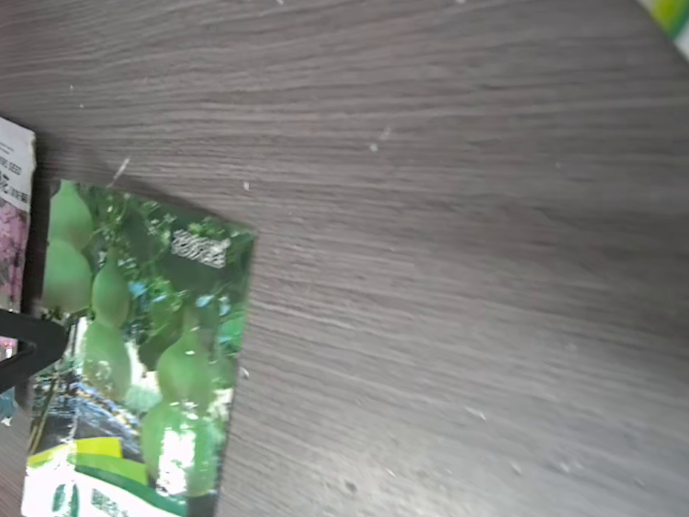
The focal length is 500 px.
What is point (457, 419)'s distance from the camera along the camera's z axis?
0.155 m

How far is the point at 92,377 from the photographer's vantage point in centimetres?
24.8

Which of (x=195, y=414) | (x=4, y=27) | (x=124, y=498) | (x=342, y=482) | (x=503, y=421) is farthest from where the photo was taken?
(x=4, y=27)

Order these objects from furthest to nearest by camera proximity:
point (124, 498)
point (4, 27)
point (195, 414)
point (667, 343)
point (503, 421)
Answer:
1. point (4, 27)
2. point (124, 498)
3. point (195, 414)
4. point (503, 421)
5. point (667, 343)

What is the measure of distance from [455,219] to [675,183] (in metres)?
0.052

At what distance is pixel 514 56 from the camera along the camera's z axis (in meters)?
0.141

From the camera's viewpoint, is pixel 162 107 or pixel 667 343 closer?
pixel 667 343

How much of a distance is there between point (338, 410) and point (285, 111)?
102mm

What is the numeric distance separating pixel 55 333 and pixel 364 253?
0.161 meters

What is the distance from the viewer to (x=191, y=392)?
0.212m

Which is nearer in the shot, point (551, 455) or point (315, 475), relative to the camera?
point (551, 455)

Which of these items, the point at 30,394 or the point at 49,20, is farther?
the point at 30,394

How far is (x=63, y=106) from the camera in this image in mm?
254

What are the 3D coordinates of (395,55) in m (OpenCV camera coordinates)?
(0.015, -0.058, 0.158)

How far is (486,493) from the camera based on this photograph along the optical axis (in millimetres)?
151

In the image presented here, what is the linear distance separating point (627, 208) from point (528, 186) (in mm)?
24

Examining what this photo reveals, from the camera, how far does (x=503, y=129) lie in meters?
0.144

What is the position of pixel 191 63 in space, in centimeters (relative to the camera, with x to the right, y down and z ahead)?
(-6.4, -7.5, 20.3)

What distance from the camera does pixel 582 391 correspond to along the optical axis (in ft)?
0.450

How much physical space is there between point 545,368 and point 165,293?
6.12 inches

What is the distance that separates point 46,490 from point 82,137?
0.194 m

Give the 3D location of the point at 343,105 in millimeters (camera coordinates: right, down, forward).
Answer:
(-2, -48, 168)

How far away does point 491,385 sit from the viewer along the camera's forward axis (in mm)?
149
